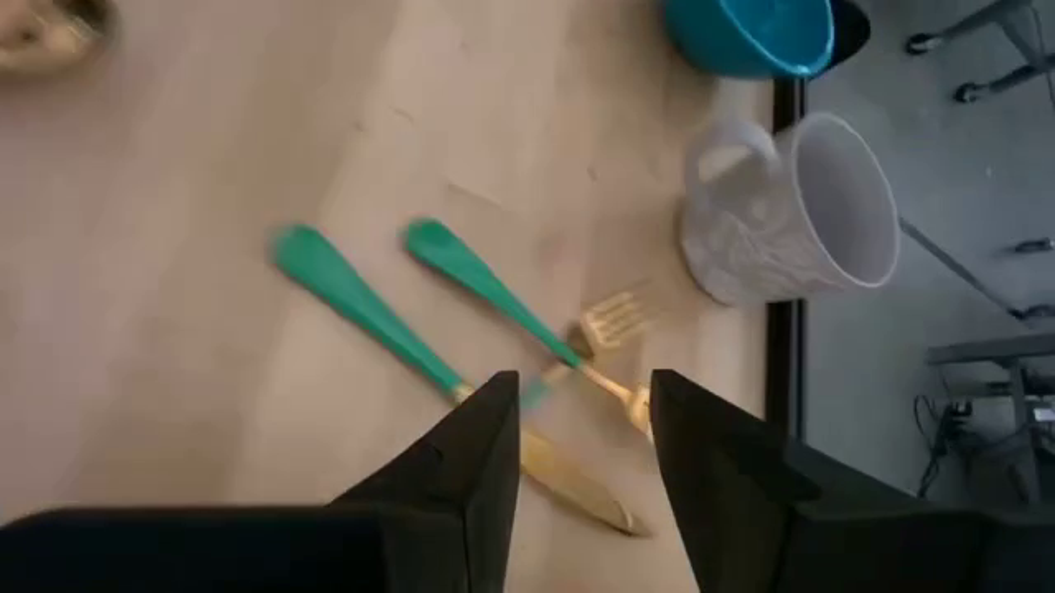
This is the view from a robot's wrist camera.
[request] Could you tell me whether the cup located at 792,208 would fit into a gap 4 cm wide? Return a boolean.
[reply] False
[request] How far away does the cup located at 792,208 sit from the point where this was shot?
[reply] 27.4 cm
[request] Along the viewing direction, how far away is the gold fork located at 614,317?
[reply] 31.1 cm
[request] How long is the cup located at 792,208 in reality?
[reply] 12.8 cm
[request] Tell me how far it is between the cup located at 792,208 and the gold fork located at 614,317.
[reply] 11.0 cm
